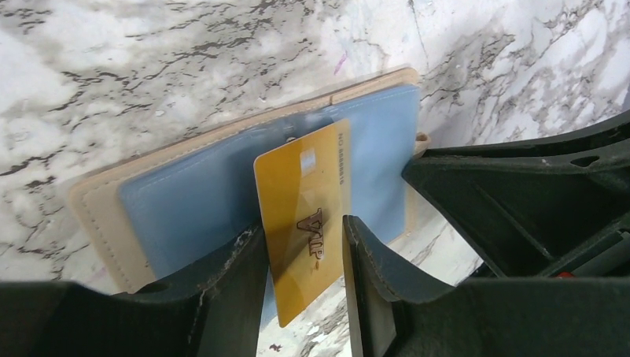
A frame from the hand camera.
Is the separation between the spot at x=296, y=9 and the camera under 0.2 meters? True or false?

true

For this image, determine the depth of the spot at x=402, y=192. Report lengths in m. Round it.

0.20

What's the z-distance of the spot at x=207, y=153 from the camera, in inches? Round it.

5

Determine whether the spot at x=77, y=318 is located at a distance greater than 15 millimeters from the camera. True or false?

true

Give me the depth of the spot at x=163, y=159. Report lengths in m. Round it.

0.12

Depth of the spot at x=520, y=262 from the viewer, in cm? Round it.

16

